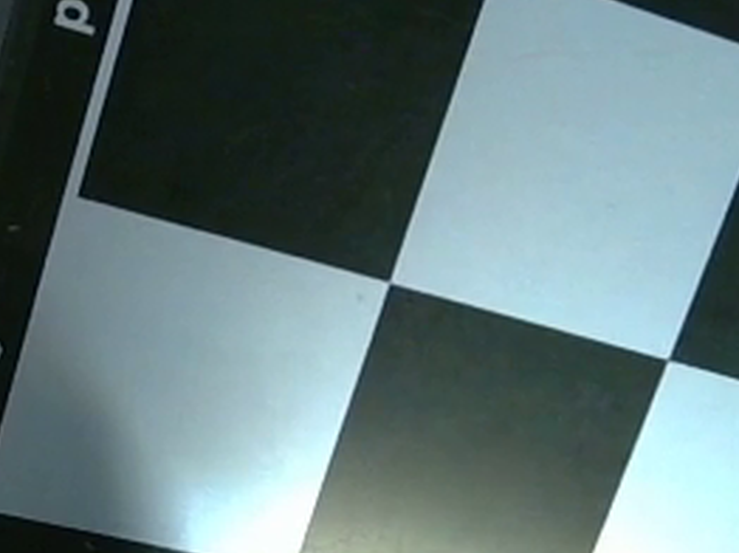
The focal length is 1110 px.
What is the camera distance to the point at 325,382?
4.31 inches

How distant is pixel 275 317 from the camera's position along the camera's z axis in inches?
4.19

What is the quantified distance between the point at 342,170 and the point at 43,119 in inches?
1.12

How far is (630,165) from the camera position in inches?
4.53

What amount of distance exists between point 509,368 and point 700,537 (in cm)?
3.1

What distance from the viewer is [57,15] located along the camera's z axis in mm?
95

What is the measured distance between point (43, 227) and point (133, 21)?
0.79 inches

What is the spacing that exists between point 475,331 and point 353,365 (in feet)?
0.042

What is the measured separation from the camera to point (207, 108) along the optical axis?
0.330ft

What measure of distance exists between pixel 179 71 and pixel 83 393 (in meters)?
0.031

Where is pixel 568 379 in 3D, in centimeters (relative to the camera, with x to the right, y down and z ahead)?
(2.0, 1.1, 11.8)

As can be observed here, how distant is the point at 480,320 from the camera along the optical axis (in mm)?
113

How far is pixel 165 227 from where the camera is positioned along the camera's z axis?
0.333 ft

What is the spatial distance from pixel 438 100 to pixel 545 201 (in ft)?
0.049

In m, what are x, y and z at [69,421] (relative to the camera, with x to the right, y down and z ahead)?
(-0.028, 0.014, 0.102)

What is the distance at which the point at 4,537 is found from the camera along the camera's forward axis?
0.335 ft

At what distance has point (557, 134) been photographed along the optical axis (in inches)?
4.41

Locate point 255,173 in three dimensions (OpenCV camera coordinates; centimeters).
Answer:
(-1.1, -1.0, 10.3)
